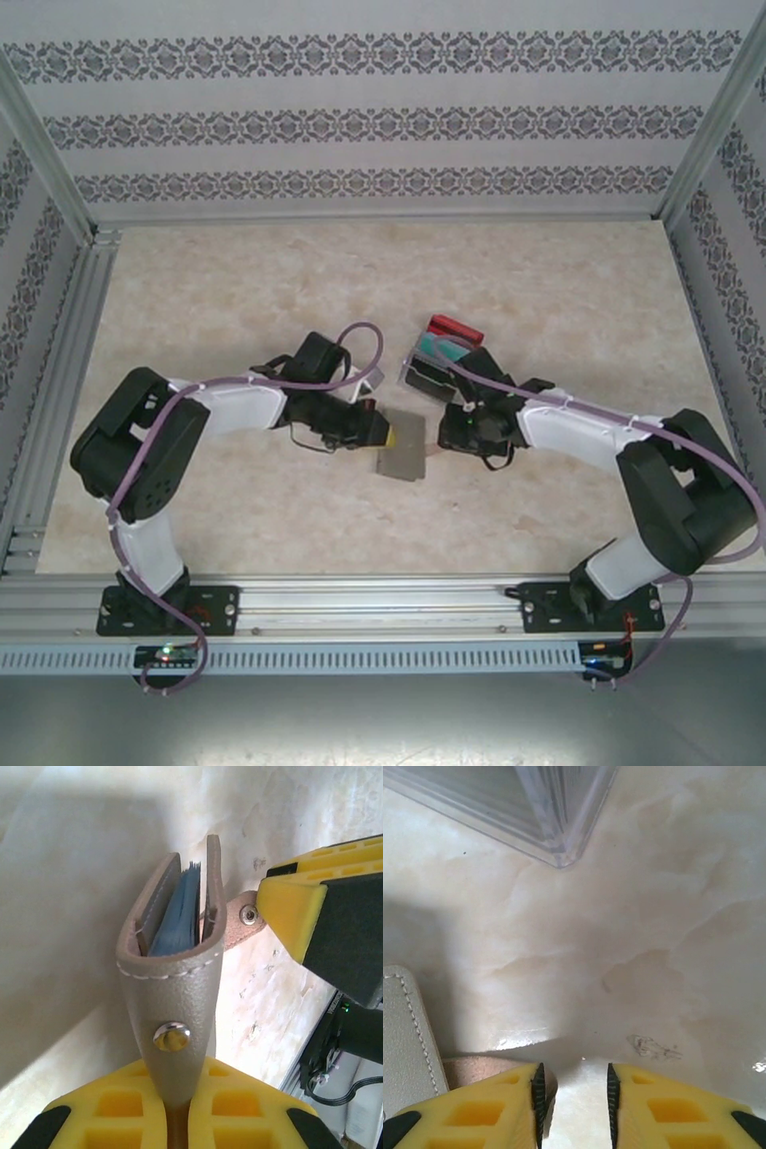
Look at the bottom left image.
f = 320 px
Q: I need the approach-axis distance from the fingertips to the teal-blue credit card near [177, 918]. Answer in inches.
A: About 0.2 in, forward only.
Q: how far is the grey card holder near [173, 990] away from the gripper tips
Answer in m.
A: My estimate: 0.051 m.
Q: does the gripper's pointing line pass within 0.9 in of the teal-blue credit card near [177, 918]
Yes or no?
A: No
